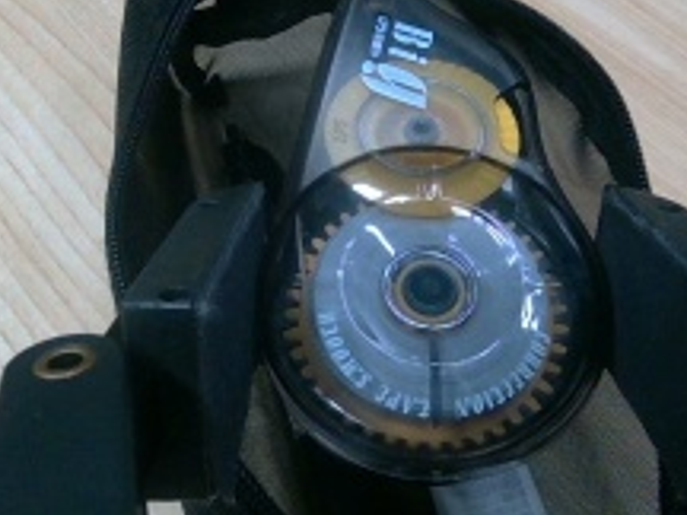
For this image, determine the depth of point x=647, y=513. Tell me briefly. Point x=647, y=513 sits 16.4 cm from the camera.
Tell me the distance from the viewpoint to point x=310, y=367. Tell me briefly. Point x=310, y=367 has a depth from the camera of 9.1 cm.
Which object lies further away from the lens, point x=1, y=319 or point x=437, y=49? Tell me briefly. Of point x=1, y=319 and point x=437, y=49, the one farther from the camera is point x=1, y=319.
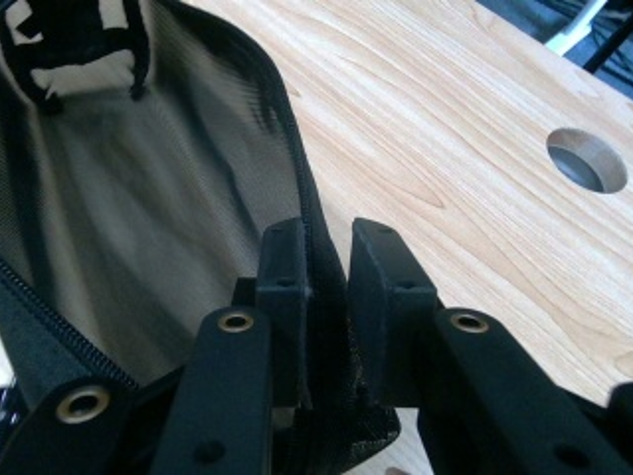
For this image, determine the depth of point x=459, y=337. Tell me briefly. Point x=459, y=337 sits 7.0 cm from the camera.
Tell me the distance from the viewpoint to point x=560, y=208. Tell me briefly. Point x=560, y=208 has a depth from the camera of 24.0 cm.
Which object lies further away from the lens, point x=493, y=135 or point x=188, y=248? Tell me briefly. Of point x=493, y=135 and point x=188, y=248, the one farther from the camera is point x=493, y=135.
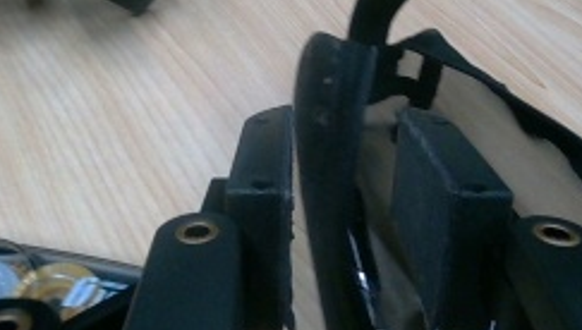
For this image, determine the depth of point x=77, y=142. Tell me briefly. Point x=77, y=142 sits 23.0 cm from the camera.
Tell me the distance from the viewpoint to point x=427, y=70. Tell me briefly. Point x=427, y=70 has a depth from the camera of 22.3 cm.
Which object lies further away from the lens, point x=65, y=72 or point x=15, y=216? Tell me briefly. Of point x=65, y=72 and point x=15, y=216, the one farther from the camera is point x=65, y=72.
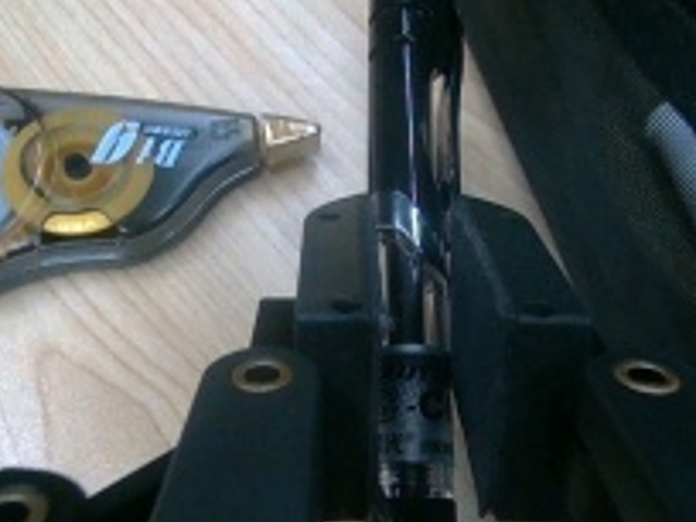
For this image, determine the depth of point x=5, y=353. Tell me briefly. Point x=5, y=353 sits 14.5 cm from the camera.
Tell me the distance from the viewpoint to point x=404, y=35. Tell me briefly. Point x=404, y=35 has a depth from the camera of 13.2 cm.
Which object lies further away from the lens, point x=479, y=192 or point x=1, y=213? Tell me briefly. Of point x=479, y=192 and point x=1, y=213, the one farther from the camera is point x=479, y=192.
